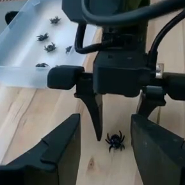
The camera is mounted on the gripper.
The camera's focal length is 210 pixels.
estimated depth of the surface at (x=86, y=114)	0.339 meters
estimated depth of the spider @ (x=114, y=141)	0.298 meters
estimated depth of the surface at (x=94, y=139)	0.308 meters
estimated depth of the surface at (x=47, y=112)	0.360 meters
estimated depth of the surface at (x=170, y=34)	0.410 meters
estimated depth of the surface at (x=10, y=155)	0.323 meters
